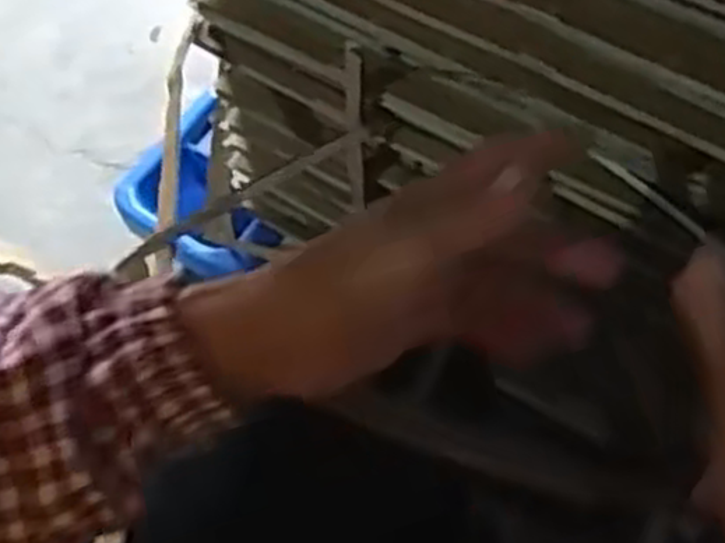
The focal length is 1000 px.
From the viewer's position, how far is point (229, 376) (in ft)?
1.161

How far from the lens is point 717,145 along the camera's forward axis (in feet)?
1.513

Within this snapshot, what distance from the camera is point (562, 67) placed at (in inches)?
19.03

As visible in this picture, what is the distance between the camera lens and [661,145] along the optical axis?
0.494 m

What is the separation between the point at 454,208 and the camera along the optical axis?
34.9 centimetres

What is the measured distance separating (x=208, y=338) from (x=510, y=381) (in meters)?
0.238

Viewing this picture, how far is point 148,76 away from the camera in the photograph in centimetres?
116.1

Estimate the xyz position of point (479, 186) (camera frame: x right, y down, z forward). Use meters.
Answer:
(0.042, -0.030, 0.356)

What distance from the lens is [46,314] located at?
1.140 ft

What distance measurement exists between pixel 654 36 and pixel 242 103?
35.9 centimetres

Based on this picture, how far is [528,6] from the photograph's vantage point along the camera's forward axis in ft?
1.516

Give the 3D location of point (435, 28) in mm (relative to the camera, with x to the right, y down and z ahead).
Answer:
(38, -129, 520)

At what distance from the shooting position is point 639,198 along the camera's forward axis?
0.536 m

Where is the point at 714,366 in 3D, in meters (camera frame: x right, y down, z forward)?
(0.107, 0.029, 0.302)
